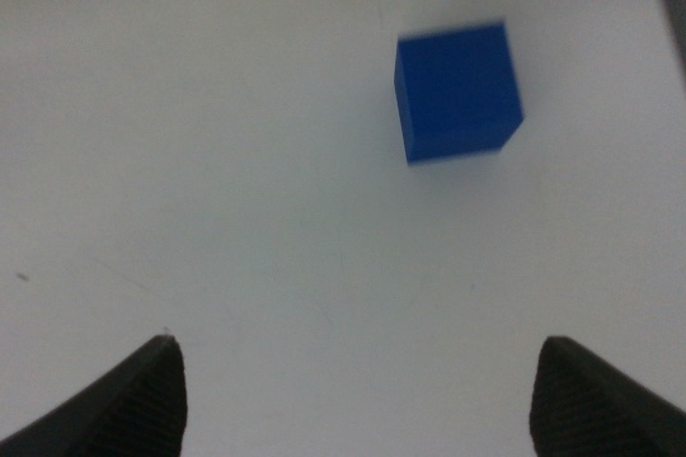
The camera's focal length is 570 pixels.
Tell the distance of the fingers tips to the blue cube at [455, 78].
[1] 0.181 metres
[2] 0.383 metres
1
